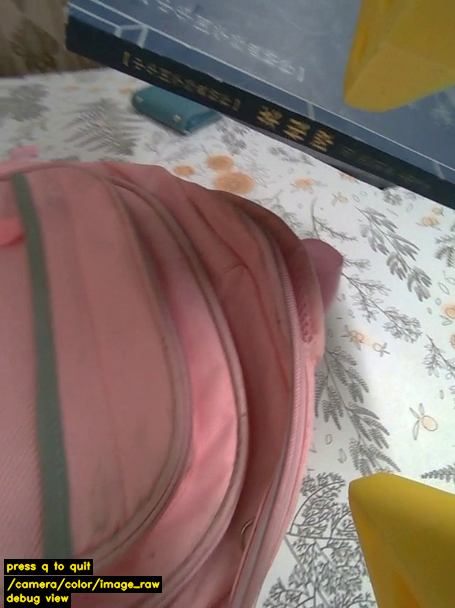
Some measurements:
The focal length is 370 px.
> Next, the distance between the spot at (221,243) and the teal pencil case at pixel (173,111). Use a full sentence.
Between the spot at (221,243) and the teal pencil case at pixel (173,111), the distance is 27.9 cm.
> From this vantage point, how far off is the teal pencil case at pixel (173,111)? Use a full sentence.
Measured from the camera, the teal pencil case at pixel (173,111) is 42.1 cm away.
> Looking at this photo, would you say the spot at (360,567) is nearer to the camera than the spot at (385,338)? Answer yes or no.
Yes.
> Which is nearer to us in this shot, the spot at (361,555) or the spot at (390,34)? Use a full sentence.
In this photo, of the spot at (361,555) and the spot at (390,34), the one closer to the camera is the spot at (390,34).
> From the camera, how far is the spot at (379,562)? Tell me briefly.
The camera depth at the spot at (379,562) is 7.4 cm.
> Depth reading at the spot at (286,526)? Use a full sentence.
In this image, the depth of the spot at (286,526) is roughly 14.0 cm.
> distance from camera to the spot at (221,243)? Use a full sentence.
The distance from the camera to the spot at (221,243) is 21.8 cm.
